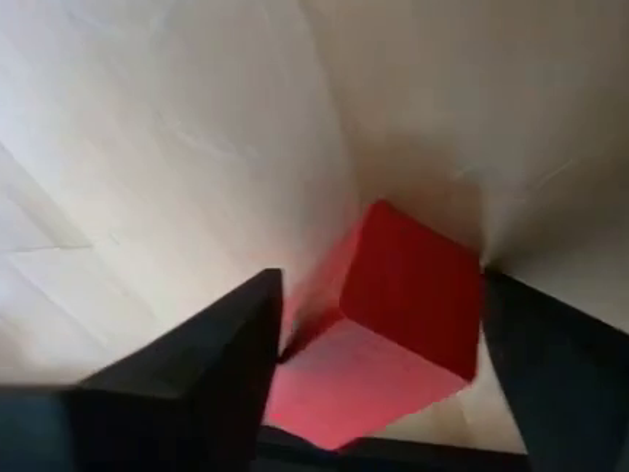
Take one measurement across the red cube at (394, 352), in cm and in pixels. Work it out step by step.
Physical size ≈ 3.0 cm
Opposite edges: (321, 309), (459, 390)
Size in pixels = √((459 - 321)² + (390 - 309)²) = 160 px
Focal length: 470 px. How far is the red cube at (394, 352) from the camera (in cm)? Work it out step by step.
Depth = focal length · physical size / size in pixels = 470 · 3.0 / 160 = 8.8 cm
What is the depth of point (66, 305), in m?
0.170
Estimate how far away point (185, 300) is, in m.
0.144
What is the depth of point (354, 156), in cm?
9.0
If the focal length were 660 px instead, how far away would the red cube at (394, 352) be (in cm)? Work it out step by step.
Depth = focal length · physical size / size in pixels = 660 · 3.0 / 160 = 12.4 cm
